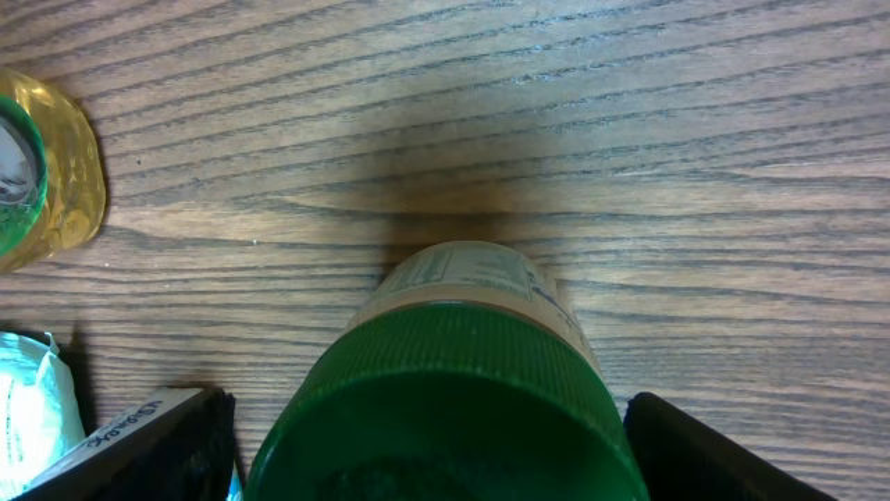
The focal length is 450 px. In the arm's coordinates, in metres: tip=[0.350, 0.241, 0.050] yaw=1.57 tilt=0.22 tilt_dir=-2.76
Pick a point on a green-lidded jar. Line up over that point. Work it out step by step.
Green-lidded jar: at (452, 405)
Where the gripper would land: (455, 315)
Gap right in the image ~ 0.004 m
Gap up in the image ~ 0.020 m, ignoring height (the point only appears below the landing spot because of the viewpoint)
Image right, in the arm's axes = (cos(yaw), sin(yaw)) = (cos(1.57), sin(1.57)) = (0.001, 1.000)
Image up, in the arm's axes = (-sin(yaw), cos(yaw)) = (-1.000, 0.001)
Move = gap right * image right + gap up * image up = 0.004 * (0.001, 1.000) + 0.020 * (-1.000, 0.001) = (-0.020, 0.004) m
Target = tip + move = (0.350, 0.241) + (-0.020, 0.004) = (0.330, 0.245) m
Distance to move = sqrt((-0.020)**2 + 0.004**2) = 0.02040 m
Lined up before moving (within 0.02 m)? 0.02040 >= 0.02, so no
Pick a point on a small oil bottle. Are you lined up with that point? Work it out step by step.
Small oil bottle: at (50, 167)
Where the gripper would land: (455, 315)
Gap right in the image ~ -0.120 m
Gap up in the image ~ 0.049 m
Image right, in the arm's axes = (cos(yaw), sin(yaw)) = (cos(1.57), sin(1.57)) = (0.001, 1.000)
Image up, in the arm's axes = (-sin(yaw), cos(yaw)) = (-1.000, 0.001)
Move = gap right * image right + gap up * image up = -0.120 * (0.001, 1.000) + 0.049 * (-1.000, 0.001) = (-0.049, -0.120) m
Target = tip + move = (0.350, 0.241) + (-0.049, -0.120) = (0.301, 0.121) m
Distance to move = sqrt((-0.049)**2 + (-0.120)**2) = 0.130 m
Lined up (within 0.02 m)? 0.130 >= 0.02, so no
